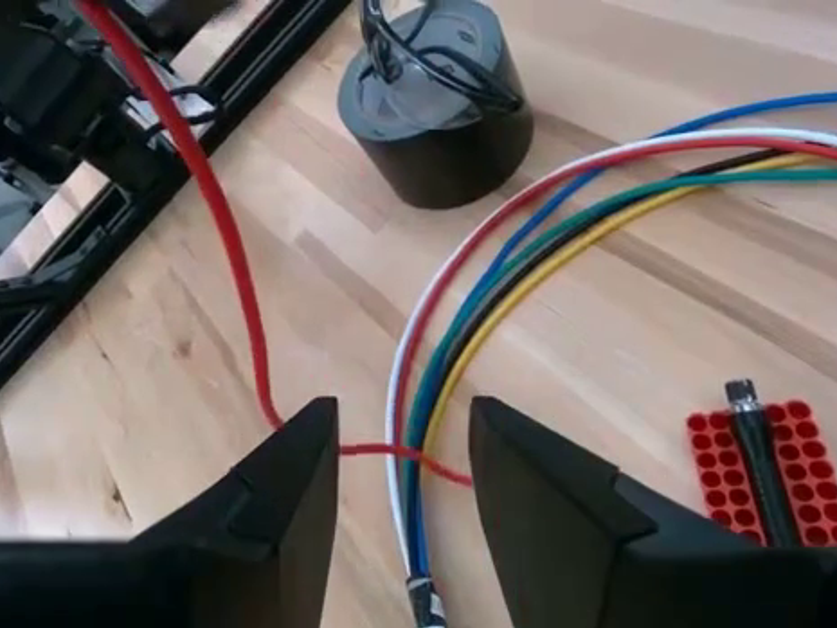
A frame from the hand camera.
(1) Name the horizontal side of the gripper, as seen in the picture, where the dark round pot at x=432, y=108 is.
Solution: right
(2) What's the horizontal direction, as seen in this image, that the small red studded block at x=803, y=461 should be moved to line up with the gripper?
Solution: left
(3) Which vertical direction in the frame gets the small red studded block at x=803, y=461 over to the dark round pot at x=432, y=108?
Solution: up
